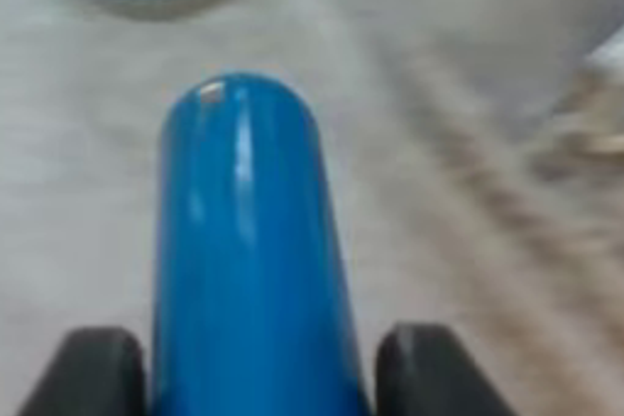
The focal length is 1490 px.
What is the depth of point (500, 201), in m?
0.323
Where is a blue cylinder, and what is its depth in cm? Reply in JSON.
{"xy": [255, 382], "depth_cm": 10.0}
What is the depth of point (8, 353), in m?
0.326
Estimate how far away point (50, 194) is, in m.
0.331
